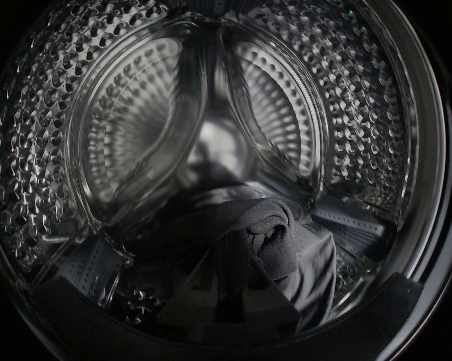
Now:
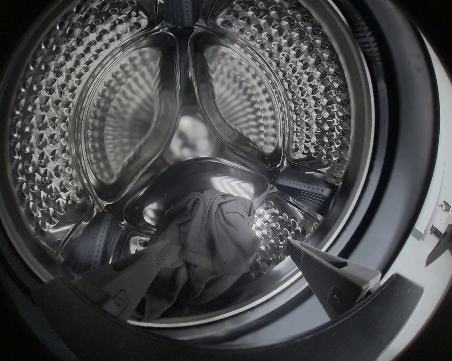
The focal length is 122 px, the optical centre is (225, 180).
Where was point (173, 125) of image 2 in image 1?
[193, 132]
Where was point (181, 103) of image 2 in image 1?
[205, 107]
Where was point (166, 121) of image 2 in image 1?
[183, 127]
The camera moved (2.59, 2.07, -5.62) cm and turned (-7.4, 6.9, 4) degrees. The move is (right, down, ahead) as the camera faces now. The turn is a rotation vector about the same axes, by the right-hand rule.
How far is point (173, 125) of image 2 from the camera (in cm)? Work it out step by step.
In image 1: (193, 132)
Lens distortion: too large to triangulate
Estimated depth ≈ 18.4 cm
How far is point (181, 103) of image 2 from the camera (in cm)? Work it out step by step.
In image 1: (205, 107)
Lens distortion: too large to triangulate
Estimated depth ≈ 17.7 cm
